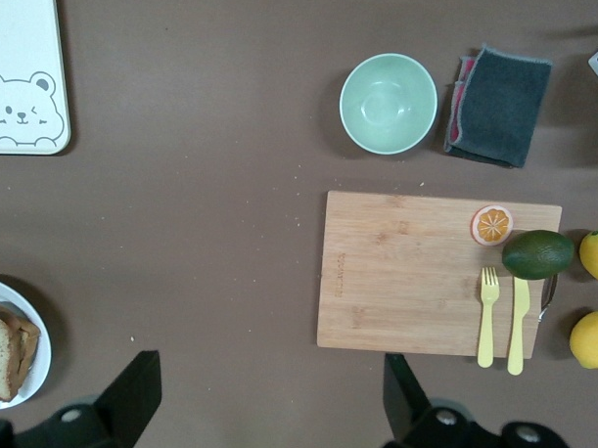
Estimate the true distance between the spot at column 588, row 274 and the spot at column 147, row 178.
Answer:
Measured in 3D, the distance from the spot at column 588, row 274 to the spot at column 147, row 178 is 65.7 cm.
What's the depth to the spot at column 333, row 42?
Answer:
The estimated depth of the spot at column 333, row 42 from the camera is 49.8 cm.
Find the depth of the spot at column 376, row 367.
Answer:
The z-distance from the camera to the spot at column 376, row 367 is 58.9 cm.
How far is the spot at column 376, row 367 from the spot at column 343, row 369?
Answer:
The segment joining the spot at column 376, row 367 and the spot at column 343, row 369 has a length of 5.2 cm.
